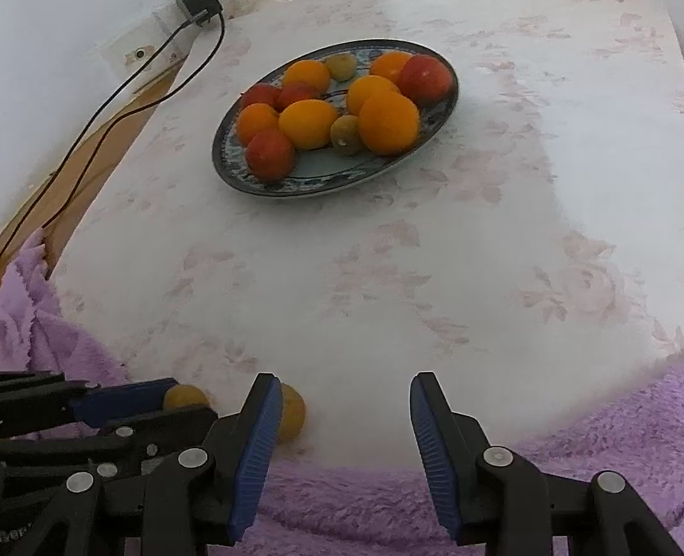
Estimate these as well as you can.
1. How far from the camera would you say the spot at <73, 368> is, in m?
0.205 m
2. The spot at <453, 333> or the spot at <545, 453>: which one is nearer the camera?
the spot at <545, 453>
3. How far off is the spot at <401, 179> from whoever took this picture, in m?
0.215 m
4. Can you tell how far the spot at <377, 284> is from the camera, in m?
0.186 m
5. Compute the depth of the spot at <402, 74> in camera coordinates. Use m.
0.216 m
6. How far does the camera sit from the spot at <589, 509>, in m?
0.060 m
7. Tell me the distance between the spot at <589, 509> and the spot at <401, 179>. Use m.
0.188 m
